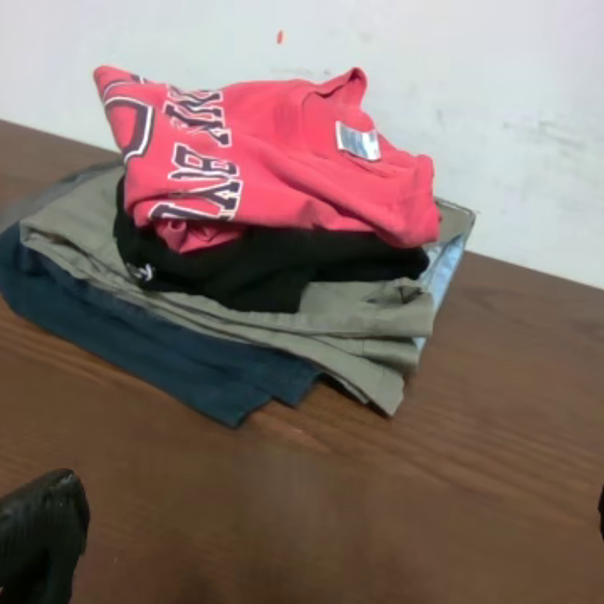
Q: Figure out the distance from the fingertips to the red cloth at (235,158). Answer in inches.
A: 11.8 inches
